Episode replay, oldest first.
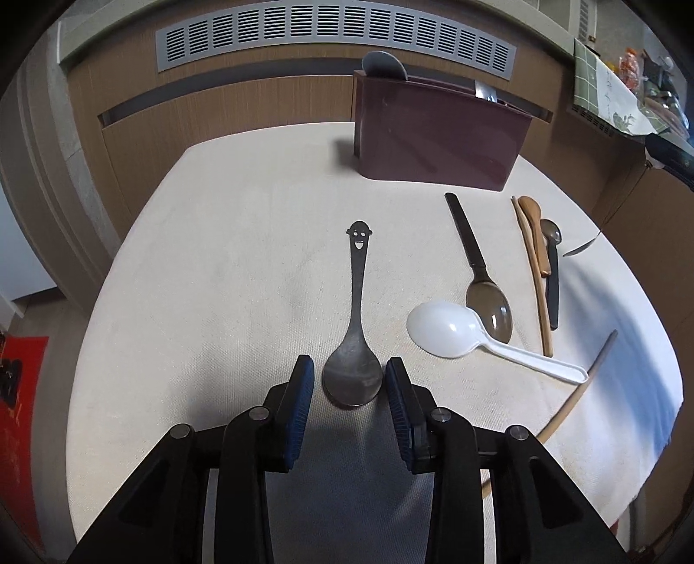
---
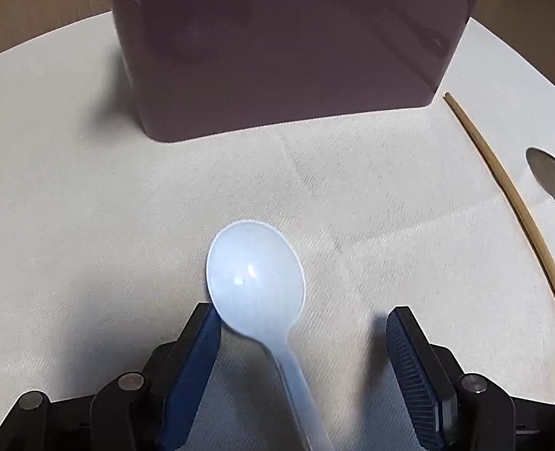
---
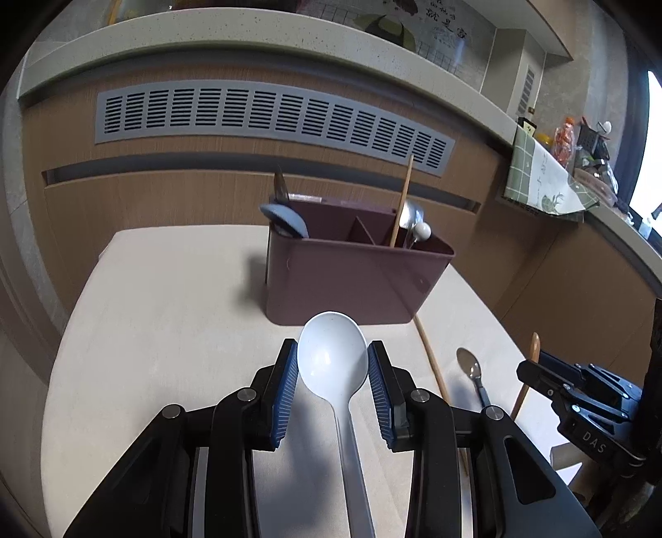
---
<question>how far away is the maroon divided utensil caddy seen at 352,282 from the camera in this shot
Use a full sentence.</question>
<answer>Along the camera's viewing axis, the maroon divided utensil caddy seen at 352,282 is 9.1 inches out.</answer>
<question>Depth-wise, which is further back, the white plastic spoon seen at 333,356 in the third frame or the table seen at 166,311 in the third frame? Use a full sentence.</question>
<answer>Of the two, the white plastic spoon seen at 333,356 in the third frame and the table seen at 166,311 in the third frame, the farther is the table.</answer>
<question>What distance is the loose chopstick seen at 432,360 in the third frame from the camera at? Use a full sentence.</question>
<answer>The loose chopstick seen at 432,360 in the third frame appears at a camera distance of 10.2 inches.</answer>
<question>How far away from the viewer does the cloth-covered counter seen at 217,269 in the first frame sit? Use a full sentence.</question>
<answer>In camera coordinates, the cloth-covered counter seen at 217,269 in the first frame has a depth of 6.5 inches.</answer>
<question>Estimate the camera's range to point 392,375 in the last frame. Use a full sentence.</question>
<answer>Point 392,375 in the last frame lies at roughly 3.5 inches from the camera.</answer>
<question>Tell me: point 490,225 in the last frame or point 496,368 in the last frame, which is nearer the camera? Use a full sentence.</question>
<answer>For point 490,225 in the last frame versus point 496,368 in the last frame, closer to the camera is point 496,368 in the last frame.</answer>
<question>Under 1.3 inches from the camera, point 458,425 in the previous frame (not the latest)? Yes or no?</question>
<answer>No.</answer>
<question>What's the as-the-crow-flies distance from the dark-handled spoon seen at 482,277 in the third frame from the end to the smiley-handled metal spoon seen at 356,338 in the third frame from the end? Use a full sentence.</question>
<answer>The dark-handled spoon seen at 482,277 in the third frame from the end and the smiley-handled metal spoon seen at 356,338 in the third frame from the end are 4.0 inches apart.</answer>
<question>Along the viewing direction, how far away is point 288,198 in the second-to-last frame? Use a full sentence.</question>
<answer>The scene depth at point 288,198 in the second-to-last frame is 6.2 inches.</answer>
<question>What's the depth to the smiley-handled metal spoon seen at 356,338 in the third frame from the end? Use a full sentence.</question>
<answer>The camera is separated from the smiley-handled metal spoon seen at 356,338 in the third frame from the end by 5.4 inches.</answer>
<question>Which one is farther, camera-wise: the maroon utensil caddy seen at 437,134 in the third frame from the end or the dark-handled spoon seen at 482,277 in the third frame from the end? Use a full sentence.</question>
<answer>Comparing the maroon utensil caddy seen at 437,134 in the third frame from the end with the dark-handled spoon seen at 482,277 in the third frame from the end, the object at greater depth is the maroon utensil caddy.</answer>
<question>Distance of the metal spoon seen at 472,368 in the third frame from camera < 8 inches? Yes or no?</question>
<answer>No.</answer>
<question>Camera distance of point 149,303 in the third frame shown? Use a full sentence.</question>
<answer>Point 149,303 in the third frame shown lies at roughly 8.8 inches from the camera.</answer>
